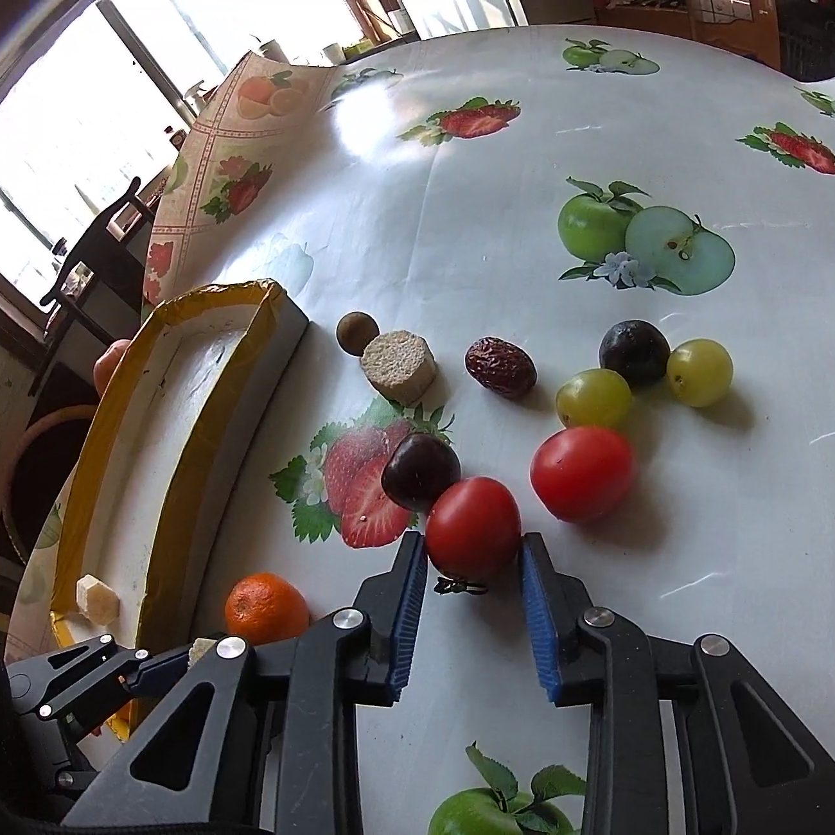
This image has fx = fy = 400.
Suppose the brown longan stays put and the date gets nudged toward it. Seen from the camera, does the date slide right or left?
A) left B) right
Answer: A
After turning this image a quarter turn counterclockwise, is the dark grape near (633, 354) below or above the date?
A) below B) above
Answer: B
Would it be correct to say the red tomato near (473, 525) sits farther from the lens than the brown longan?
A) yes B) no
Answer: B
If the arm picks up the brown longan and sets it down on the dark grape near (633, 354), is its sideways motion in the image rightward?
A) no B) yes
Answer: B
